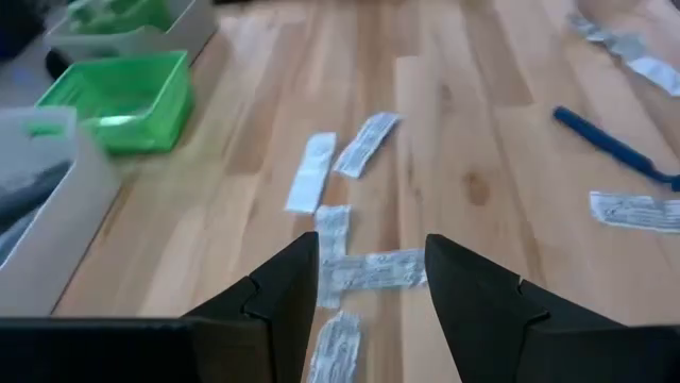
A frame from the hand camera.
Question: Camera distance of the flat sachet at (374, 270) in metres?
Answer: 0.256

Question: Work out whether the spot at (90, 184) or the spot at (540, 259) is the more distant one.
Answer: spot at (90, 184)

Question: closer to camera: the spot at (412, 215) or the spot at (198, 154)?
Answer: spot at (412, 215)

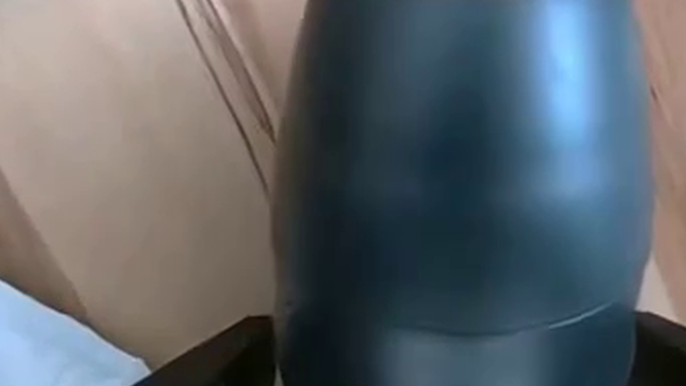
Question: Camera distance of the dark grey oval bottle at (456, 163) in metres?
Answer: 0.064

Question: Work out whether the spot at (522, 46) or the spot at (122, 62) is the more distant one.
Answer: spot at (122, 62)

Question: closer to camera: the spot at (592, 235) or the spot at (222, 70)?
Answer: spot at (592, 235)

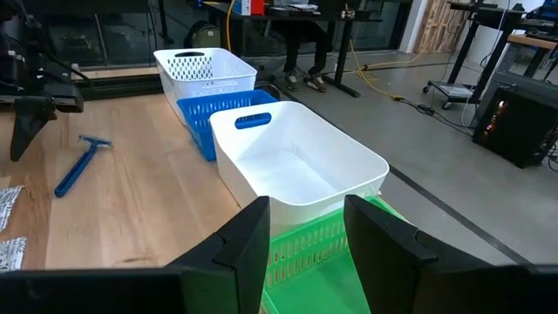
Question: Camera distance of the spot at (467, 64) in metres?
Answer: 3.645

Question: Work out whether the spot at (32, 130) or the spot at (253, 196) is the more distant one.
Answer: spot at (32, 130)

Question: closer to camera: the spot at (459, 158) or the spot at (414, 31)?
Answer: spot at (459, 158)

